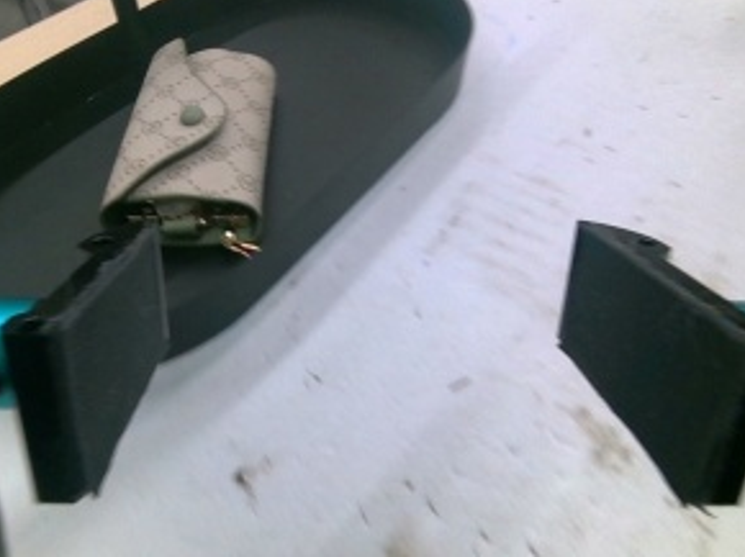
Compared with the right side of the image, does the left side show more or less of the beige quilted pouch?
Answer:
more
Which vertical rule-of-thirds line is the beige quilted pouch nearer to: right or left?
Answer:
left
